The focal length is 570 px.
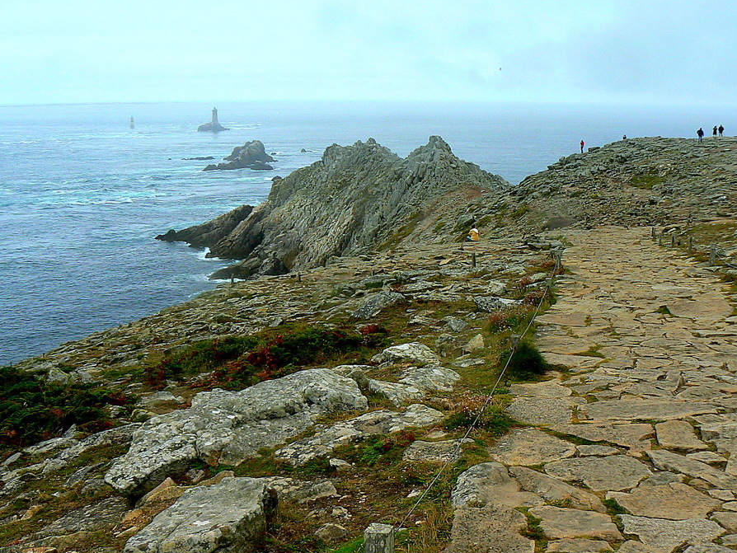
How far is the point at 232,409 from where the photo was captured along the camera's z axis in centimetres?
818

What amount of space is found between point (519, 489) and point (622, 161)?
114 ft

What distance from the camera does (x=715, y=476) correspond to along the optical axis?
18.7 feet

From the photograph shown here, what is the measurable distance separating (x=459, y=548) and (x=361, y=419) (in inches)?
133

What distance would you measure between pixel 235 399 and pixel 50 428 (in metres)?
3.32

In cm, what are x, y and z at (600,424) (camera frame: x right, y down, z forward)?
(284, 182, 710)

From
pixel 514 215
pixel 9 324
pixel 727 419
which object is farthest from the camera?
pixel 9 324

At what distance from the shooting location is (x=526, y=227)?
1133 inches

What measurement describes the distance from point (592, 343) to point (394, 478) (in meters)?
5.81

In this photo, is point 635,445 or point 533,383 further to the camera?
point 533,383

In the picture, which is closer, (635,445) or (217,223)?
(635,445)

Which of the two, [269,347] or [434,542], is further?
[269,347]

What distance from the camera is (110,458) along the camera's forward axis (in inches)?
306

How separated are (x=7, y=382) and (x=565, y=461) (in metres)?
10.7

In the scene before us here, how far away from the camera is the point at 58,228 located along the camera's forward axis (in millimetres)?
67142

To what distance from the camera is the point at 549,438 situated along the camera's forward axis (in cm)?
677

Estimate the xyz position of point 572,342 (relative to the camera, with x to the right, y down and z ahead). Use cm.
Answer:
(372, 120, 1053)

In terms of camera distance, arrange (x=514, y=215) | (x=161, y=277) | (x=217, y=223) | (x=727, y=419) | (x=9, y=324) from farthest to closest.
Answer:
1. (x=217, y=223)
2. (x=161, y=277)
3. (x=9, y=324)
4. (x=514, y=215)
5. (x=727, y=419)

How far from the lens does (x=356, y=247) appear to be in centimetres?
4139

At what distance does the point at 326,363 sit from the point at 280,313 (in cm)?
563

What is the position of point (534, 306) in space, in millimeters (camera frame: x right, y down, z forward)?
(3705, 662, 12878)

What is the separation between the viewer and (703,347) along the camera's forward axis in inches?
386

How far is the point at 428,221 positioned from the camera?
36.9 metres
